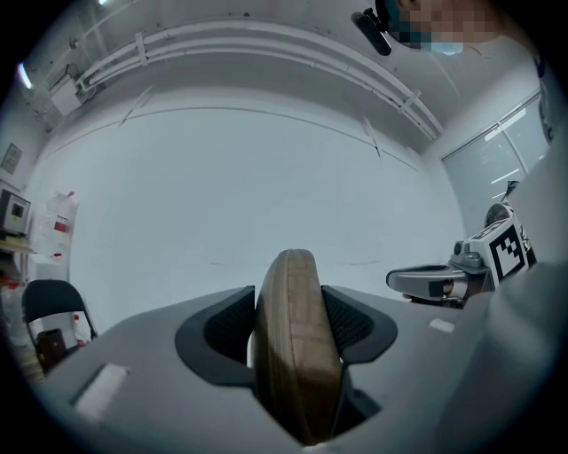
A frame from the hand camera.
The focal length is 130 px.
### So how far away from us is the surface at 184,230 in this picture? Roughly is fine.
53 centimeters

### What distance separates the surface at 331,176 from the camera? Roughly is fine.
83 centimeters

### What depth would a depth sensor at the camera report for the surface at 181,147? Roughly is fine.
61 centimeters

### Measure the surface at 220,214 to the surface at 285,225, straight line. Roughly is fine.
32 centimeters

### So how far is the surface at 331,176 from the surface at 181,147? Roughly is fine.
95 centimeters

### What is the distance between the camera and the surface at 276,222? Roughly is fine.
66 centimeters

